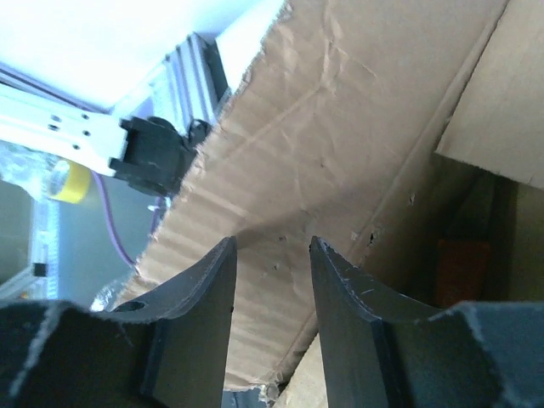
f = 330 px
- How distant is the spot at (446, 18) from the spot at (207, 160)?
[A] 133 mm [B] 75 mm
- A
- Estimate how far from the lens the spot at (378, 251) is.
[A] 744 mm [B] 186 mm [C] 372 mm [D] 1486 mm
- B
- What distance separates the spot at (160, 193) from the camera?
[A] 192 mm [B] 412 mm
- B
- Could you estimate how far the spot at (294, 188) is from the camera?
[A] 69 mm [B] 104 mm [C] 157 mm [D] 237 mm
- C
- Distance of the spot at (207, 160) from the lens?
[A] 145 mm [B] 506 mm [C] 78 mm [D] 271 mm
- A
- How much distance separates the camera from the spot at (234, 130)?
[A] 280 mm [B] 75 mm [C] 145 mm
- C
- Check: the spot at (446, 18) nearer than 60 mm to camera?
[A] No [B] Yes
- A
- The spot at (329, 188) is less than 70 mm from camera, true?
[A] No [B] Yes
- A
